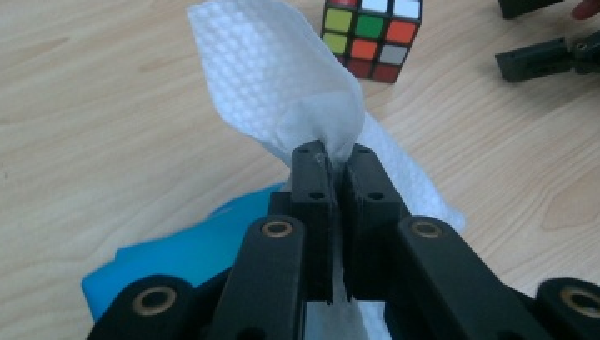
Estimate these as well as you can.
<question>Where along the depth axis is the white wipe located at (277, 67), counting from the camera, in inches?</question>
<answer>Roughly 4.9 inches</answer>
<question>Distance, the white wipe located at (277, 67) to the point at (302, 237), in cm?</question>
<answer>Roughly 7.2 centimeters</answer>
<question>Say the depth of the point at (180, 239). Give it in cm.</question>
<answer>Roughly 13.6 centimeters</answer>
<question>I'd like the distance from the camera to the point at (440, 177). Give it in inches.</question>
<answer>Roughly 8.8 inches</answer>
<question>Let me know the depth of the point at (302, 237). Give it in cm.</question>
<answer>Roughly 7.0 centimeters</answer>
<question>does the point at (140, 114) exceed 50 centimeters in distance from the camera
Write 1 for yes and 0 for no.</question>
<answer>0</answer>
